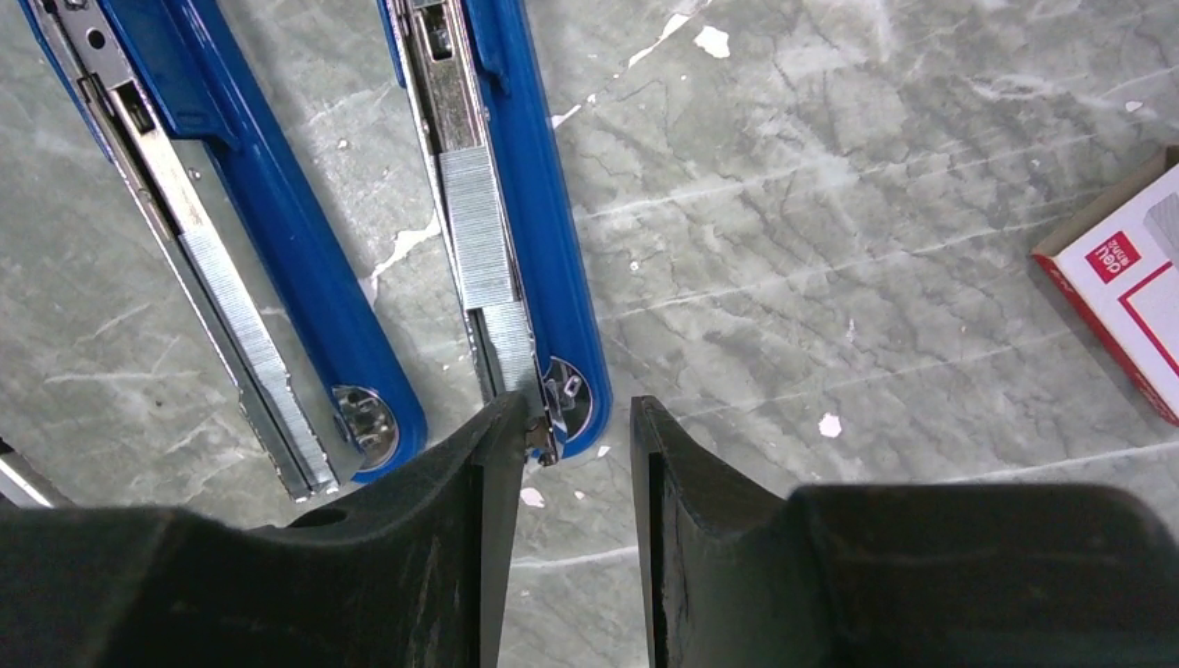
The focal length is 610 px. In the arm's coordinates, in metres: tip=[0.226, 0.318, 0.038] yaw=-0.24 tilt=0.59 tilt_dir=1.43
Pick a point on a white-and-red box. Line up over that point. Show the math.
White-and-red box: at (1107, 258)
Going straight down, the gripper lands at: (586, 375)
Gap right in the picture ≈ 0.132 m
Gap up in the picture ≈ 0.034 m
Picture right, in the arm's axes = (cos(yaw), sin(yaw)) = (cos(-0.24), sin(-0.24)) = (0.971, -0.238)
Picture up, in the arm's axes = (-sin(yaw), cos(yaw)) = (0.238, 0.971)
Move = gap right × picture right + gap up × picture up = 0.132 × (0.971, -0.238) + 0.034 × (0.238, 0.971) = (0.136, 0.002) m
Goal = tip + move = (0.226, 0.318) + (0.136, 0.002) = (0.362, 0.320) m
Length of the move = √(0.136² + 0.002²) = 0.136 m
Lined up before moving (within 0.02 m)? 0.136 ≥ 0.02, so no
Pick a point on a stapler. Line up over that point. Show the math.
Stapler: at (145, 56)
Going straight down, the gripper lands at: (586, 375)
Gap right in the picture ≈ -0.098 m
Gap up in the picture ≈ 0.082 m
Picture right, in the arm's axes = (cos(yaw), sin(yaw)) = (cos(-0.24), sin(-0.24)) = (0.971, -0.238)
Picture up, in the arm's axes = (-sin(yaw), cos(yaw)) = (0.238, 0.971)
Move = gap right × picture right + gap up × picture up = -0.098 × (0.971, -0.238) + 0.082 × (0.238, 0.971) = (-0.076, 0.103) m
Goal = tip + move = (0.226, 0.318) + (-0.076, 0.103) = (0.150, 0.421) m
Length of the move = √((-0.076)² + 0.103²) = 0.128 m
Lined up before moving (within 0.02 m)? 0.128 ≥ 0.02, so no
